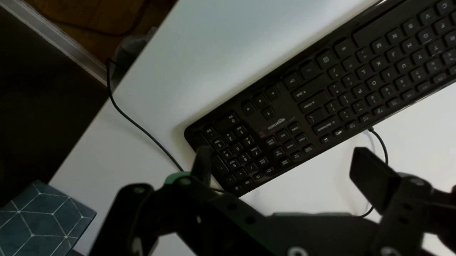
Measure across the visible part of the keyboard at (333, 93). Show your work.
Real span ≈ 13.4 cm
Endpoints: (308, 47), (355, 134)
Span in pixels = √((355 - 308)² + (134 - 47)²) = 99 px
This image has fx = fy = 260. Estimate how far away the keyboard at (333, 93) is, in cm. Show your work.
Distance from the camera = focal length × real span / span in pixels = 260 × 13.4 / 99 = 35.2 cm
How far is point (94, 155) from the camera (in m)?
0.416
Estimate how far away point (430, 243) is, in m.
0.464
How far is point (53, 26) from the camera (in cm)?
108.5
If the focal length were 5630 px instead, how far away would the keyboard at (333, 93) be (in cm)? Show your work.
Distance from the camera = focal length × real span / span in pixels = 5630 × 13.4 / 99 = 762.0 cm
